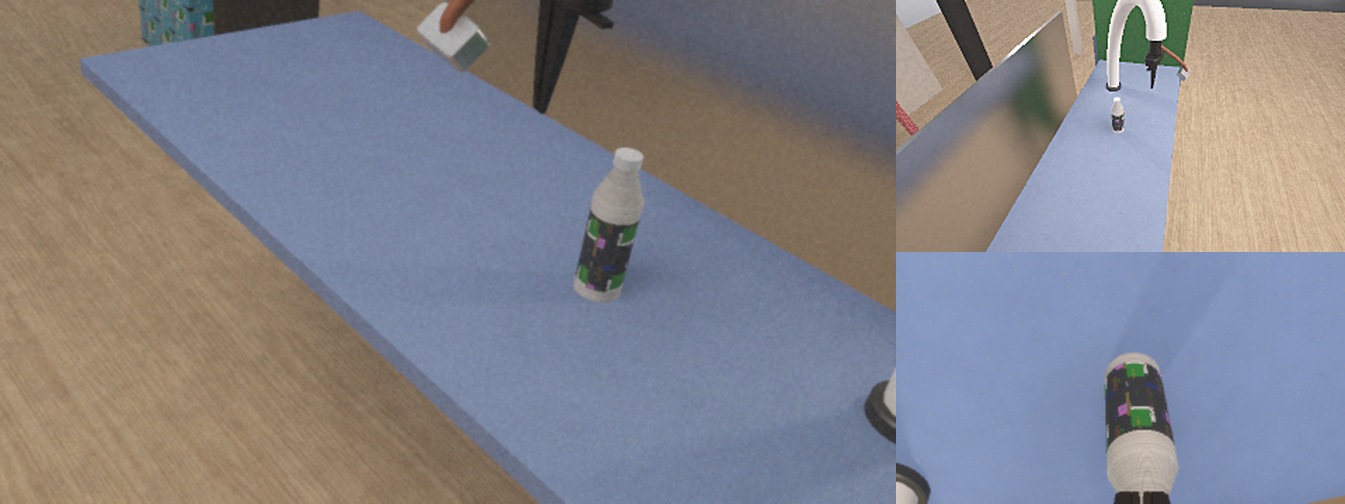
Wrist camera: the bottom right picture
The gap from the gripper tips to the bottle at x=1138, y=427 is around 20 centimeters.
